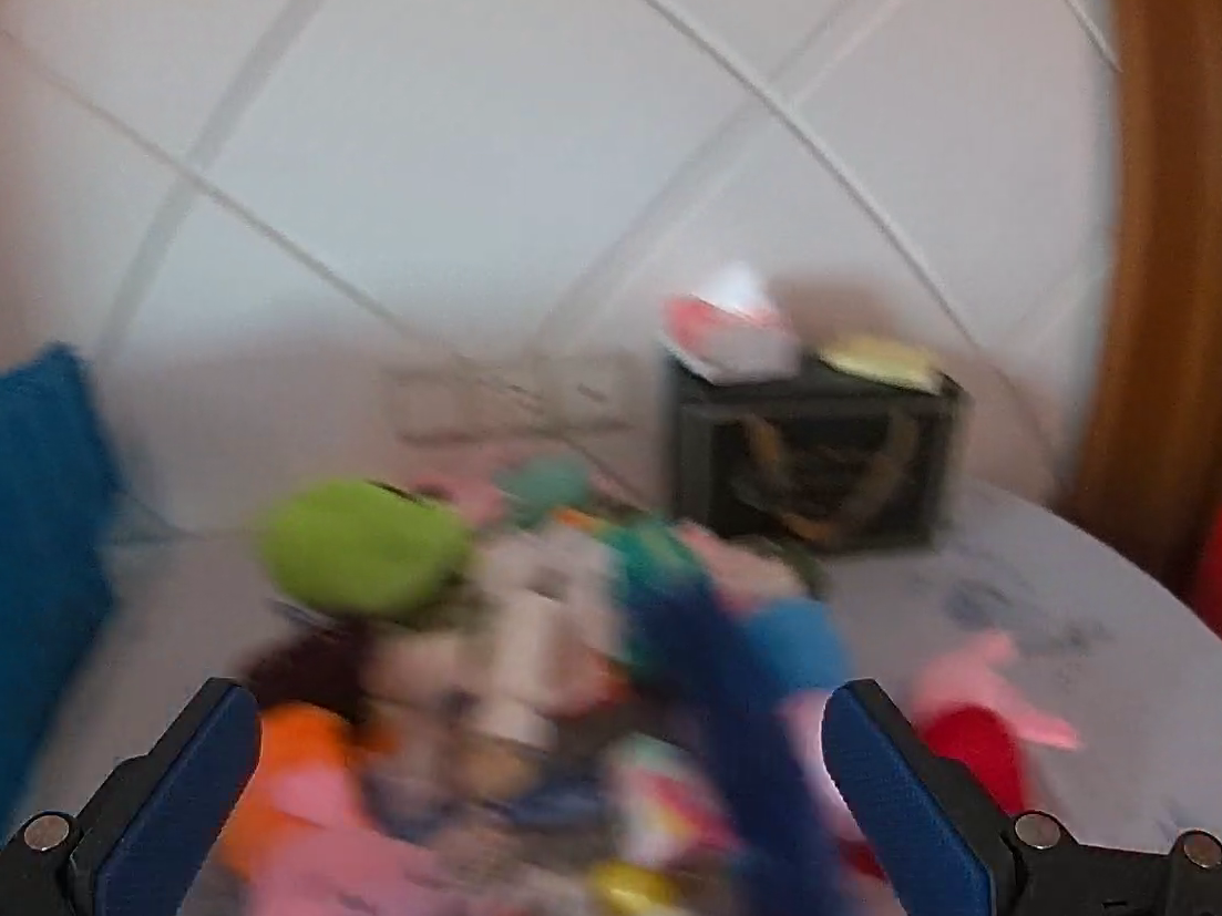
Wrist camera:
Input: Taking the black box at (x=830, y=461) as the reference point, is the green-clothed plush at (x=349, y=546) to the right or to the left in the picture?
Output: left
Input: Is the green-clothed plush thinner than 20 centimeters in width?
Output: yes
